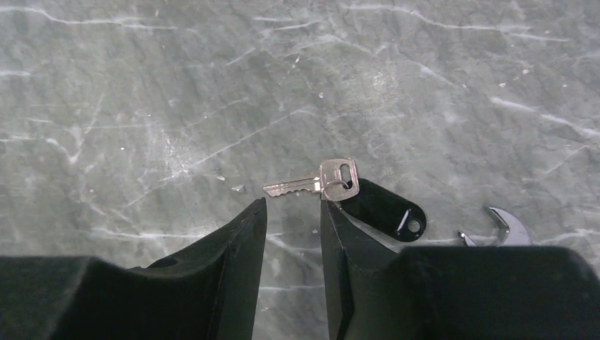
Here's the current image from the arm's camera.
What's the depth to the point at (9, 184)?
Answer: approximately 7.3 inches
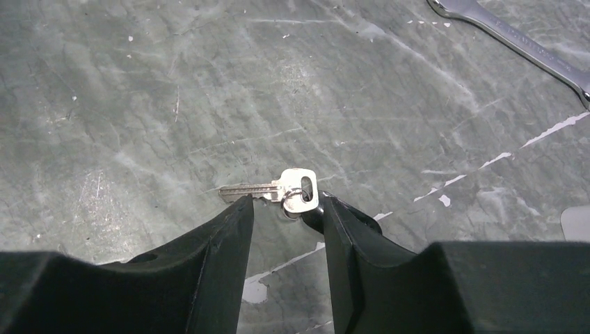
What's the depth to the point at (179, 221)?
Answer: approximately 6.1 inches
